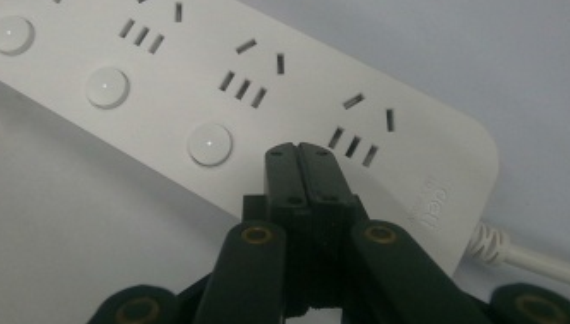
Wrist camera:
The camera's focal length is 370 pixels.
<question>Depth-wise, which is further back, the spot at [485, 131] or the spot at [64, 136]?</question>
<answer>spot at [64, 136]</answer>
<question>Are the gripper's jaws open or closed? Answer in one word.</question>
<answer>Closed</answer>
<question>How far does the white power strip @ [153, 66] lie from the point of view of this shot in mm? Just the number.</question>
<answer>125</answer>
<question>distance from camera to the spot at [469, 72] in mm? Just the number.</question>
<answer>163</answer>
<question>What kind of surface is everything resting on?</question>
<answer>It is resting on a plain, smooth, light grey surface.</answer>
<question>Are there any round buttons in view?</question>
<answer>Yes, there are.</answer>
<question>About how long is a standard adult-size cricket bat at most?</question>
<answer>About 96.5 cm (38 inches)</answer>
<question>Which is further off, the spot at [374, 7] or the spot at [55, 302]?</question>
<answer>spot at [374, 7]</answer>
